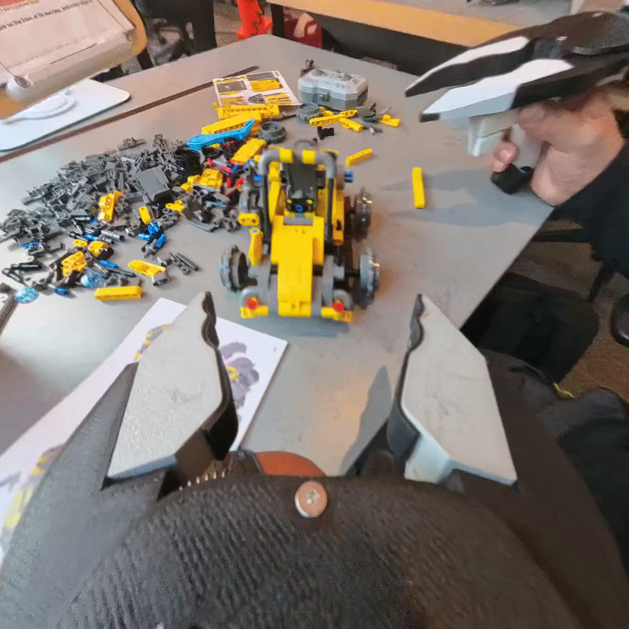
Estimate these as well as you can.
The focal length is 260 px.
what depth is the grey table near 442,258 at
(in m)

The grey table near 442,258 sits about 0.254 metres away.

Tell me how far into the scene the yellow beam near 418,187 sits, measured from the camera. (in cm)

It's about 30.2 centimetres away.

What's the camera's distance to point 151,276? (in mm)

Close to 247 millimetres.

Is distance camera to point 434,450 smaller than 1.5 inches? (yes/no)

no

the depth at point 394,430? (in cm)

That's 7.4 centimetres.

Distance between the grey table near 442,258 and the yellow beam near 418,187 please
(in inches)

Looks like 4.1 inches.

